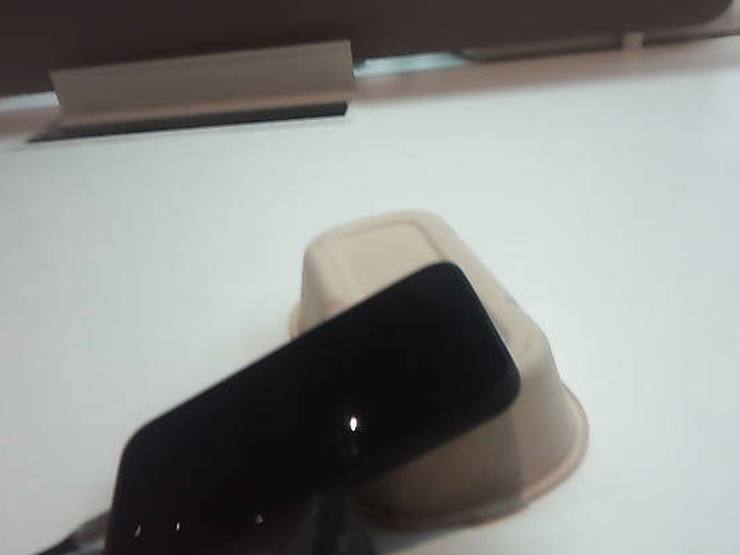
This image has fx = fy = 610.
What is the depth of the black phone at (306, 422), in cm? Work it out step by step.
Real size: about 16.2 cm
Edges: (109, 527), (492, 324)
Apparent size = sqrt((492 - 109)^2 + (527 - 324)^2) = 433 px
Distance from the camera = focal length * real size / apparent size = 610 * 16.2 / 433 = 22.8 cm
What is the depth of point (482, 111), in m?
0.62
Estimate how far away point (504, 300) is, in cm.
27.3
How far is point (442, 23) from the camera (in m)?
0.72
